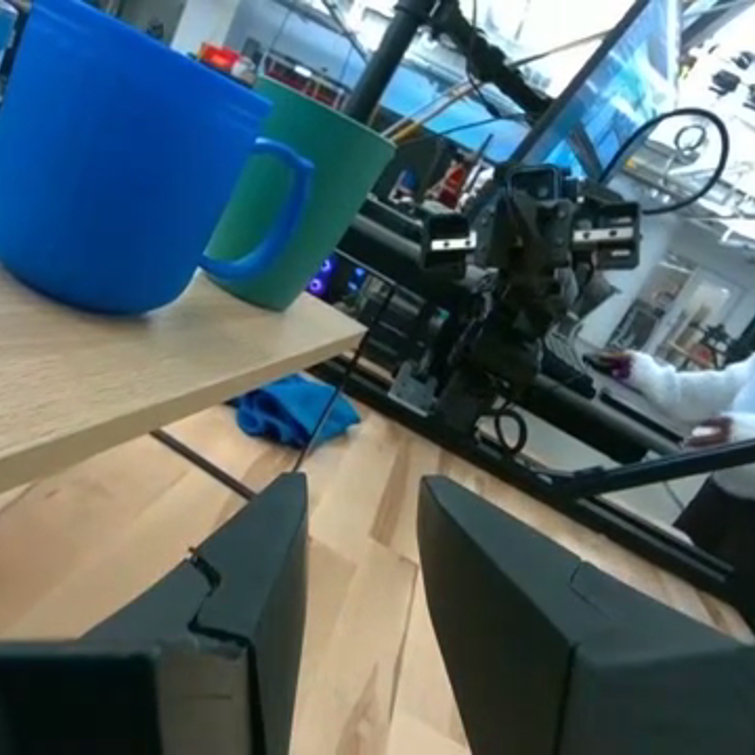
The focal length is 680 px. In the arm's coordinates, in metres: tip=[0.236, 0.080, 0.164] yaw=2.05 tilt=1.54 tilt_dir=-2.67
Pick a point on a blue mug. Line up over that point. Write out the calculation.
Blue mug: at (126, 139)
Going straight down, the gripper lands at: (219, 748)
Error right in the image ≈ -0.082 m
Error up in the image ≈ 0.132 m
Image right, in the arm's axes = (cos(yaw), sin(yaw)) = (cos(2.05), sin(2.05)) = (-0.461, 0.887)
Image up, in the arm's axes = (-sin(yaw), cos(yaw)) = (-0.887, -0.461)
Move = error right × image right + error up × image up = -0.082 × (-0.461, 0.887) + 0.132 × (-0.887, -0.461) = (-0.079, -0.134) m
Goal = tip + move = (0.236, 0.080) + (-0.079, -0.134) = (0.157, -0.054) m
Length of the move = √((-0.079)² + (-0.134)²) = 0.156 m
Lined up already (within 0.02 m)? 0.156 ≥ 0.02, so no
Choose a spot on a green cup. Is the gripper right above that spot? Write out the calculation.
Green cup: at (332, 139)
Going straight down, the gripper lands at: (219, 748)
Error right in the image ≈ -0.017 m, after correcting for the viewing angle (in raw pixels, the point is right of the landing spot)
Error up in the image ≈ 0.261 m
Image right, in the arm's axes = (cos(yaw), sin(yaw)) = (cos(2.05), sin(2.05)) = (-0.461, 0.887)
Image up, in the arm's axes = (-sin(yaw), cos(yaw)) = (-0.887, -0.461)
Move = error right × image right + error up × image up = -0.017 × (-0.461, 0.887) + 0.261 × (-0.887, -0.461) = (-0.224, -0.135) m
Goal = tip + move = (0.236, 0.080) + (-0.224, -0.135) = (0.012, -0.055) m
Length of the move = √((-0.224)² + (-0.135)²) = 0.262 m
Lined up (within 0.02 m)? 0.262 ≥ 0.02, so no
